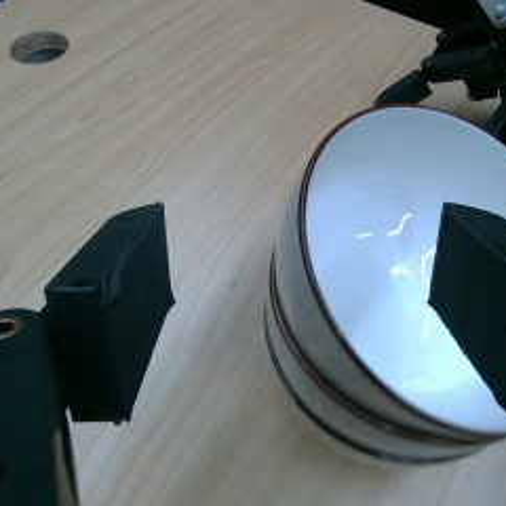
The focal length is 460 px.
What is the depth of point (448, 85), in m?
0.401
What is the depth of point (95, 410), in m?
0.081
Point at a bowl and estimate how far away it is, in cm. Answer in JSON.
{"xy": [340, 374], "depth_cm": 15.6}
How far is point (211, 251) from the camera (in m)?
0.292
